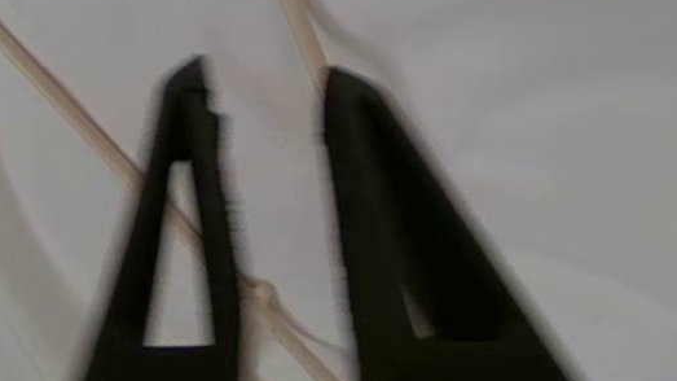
the spot at x=109, y=46 depth estimate ... 7.2 in.
the spot at x=255, y=171 range from camera ... 7.0 in.
the spot at x=658, y=351 distance from lens ... 6.6 in.
distant one of the spot at x=33, y=218, the spot at x=537, y=69 ... The spot at x=33, y=218.
the spot at x=580, y=64 camera depth ... 5.5 in.
estimated depth of the spot at x=633, y=248 ... 6.2 in.
